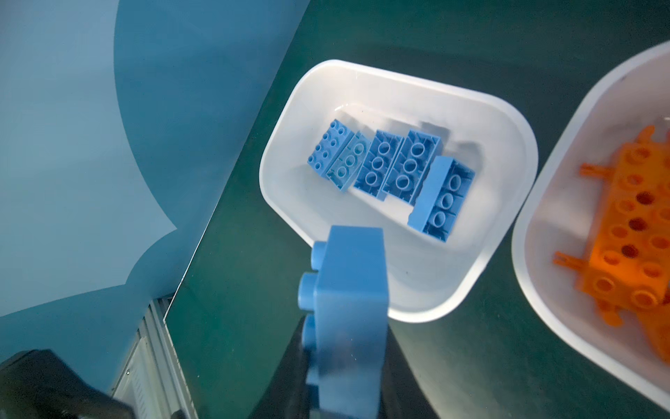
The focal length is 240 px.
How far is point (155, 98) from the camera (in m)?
0.330
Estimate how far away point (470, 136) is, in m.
0.215
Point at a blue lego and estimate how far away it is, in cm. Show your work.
Pixel: (447, 182)
Edges: (422, 188), (461, 205)
Apparent span = √((461 - 422)² + (205 - 188)²) = 43 px
Physical span ≈ 3.6 cm
Distance from the camera = focal length · physical span / apparent span = 240 · 3.6 / 43 = 20.1 cm
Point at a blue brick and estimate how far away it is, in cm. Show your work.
Pixel: (422, 146)
Edges: (396, 196), (428, 134)
Apparent span = √((428 - 396)² + (196 - 134)²) = 70 px
Physical span ≈ 6.2 cm
Distance from the camera = focal length · physical span / apparent span = 240 · 6.2 / 70 = 21.3 cm
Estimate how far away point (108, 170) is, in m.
0.336
